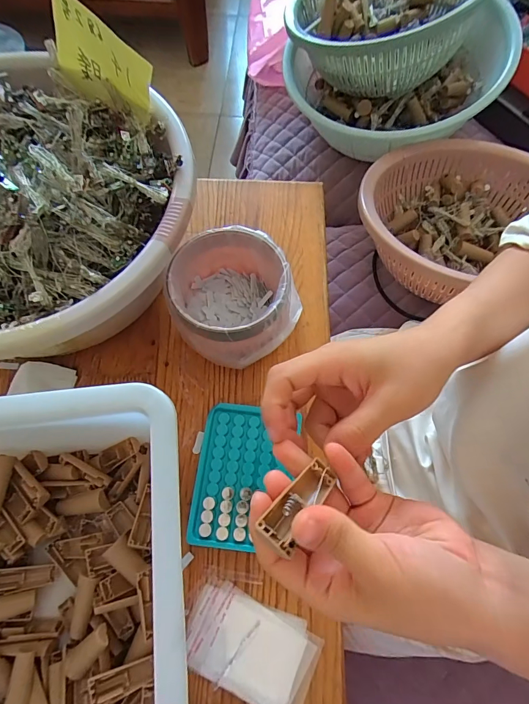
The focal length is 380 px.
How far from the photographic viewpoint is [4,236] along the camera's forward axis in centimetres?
31.4

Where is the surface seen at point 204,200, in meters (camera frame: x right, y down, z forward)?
(-0.079, -0.199, 0.501)

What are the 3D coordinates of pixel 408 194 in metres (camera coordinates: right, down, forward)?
(0.222, -0.242, 0.581)

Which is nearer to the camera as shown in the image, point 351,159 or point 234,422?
point 234,422

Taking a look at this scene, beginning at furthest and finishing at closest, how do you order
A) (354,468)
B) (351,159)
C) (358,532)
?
(351,159) → (354,468) → (358,532)

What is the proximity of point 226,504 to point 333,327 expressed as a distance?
0.972 ft

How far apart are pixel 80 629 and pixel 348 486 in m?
0.262

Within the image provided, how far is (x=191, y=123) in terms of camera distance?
128.1cm

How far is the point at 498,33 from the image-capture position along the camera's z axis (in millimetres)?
552

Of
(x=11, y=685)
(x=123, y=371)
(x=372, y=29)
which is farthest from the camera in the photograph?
(x=372, y=29)

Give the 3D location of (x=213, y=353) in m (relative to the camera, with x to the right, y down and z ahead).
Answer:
(-0.053, 0.003, 0.390)

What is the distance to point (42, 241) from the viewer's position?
0.329 meters

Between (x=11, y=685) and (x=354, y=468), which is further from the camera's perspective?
(x=11, y=685)

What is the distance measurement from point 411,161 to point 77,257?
47.1cm

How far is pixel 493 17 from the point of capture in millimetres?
546

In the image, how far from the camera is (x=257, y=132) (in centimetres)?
69.3

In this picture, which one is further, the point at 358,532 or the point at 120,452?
the point at 120,452

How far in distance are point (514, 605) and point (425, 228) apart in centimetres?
47.9

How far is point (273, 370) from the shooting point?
21.2cm

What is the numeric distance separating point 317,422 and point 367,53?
499 mm

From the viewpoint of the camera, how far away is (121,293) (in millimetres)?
311

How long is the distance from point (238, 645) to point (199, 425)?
195 mm

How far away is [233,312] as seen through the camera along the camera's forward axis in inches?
16.76
